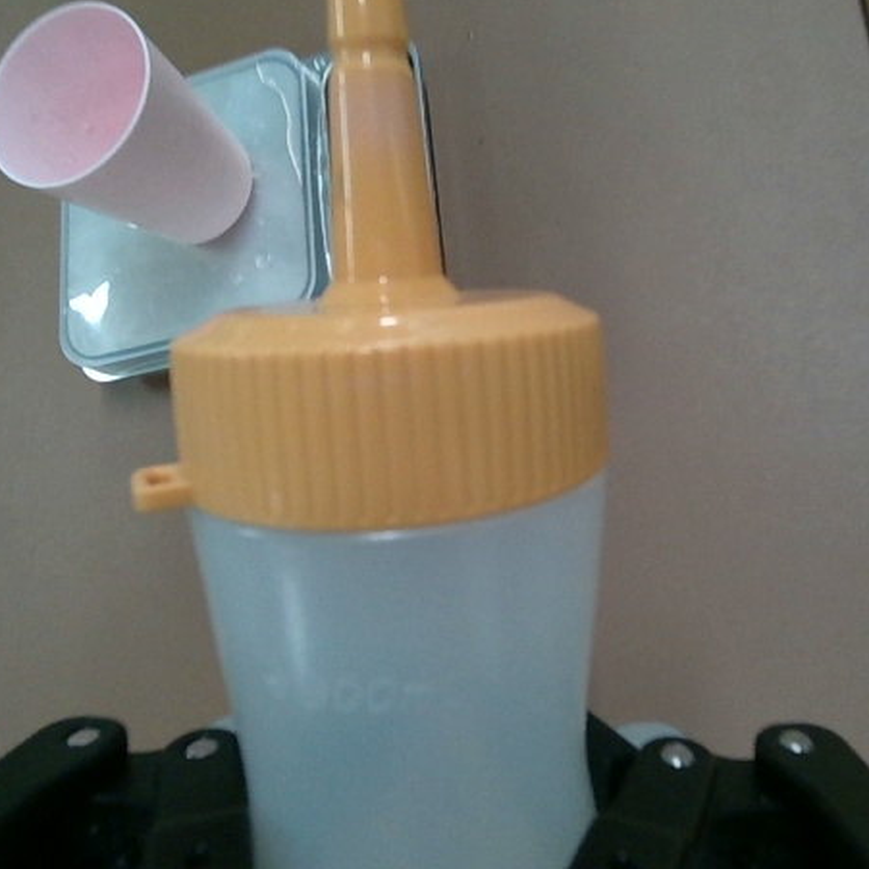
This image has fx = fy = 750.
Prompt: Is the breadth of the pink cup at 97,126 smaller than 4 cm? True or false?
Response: false

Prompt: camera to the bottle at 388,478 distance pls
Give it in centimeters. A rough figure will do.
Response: 7

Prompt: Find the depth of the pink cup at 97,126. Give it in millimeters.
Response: 320

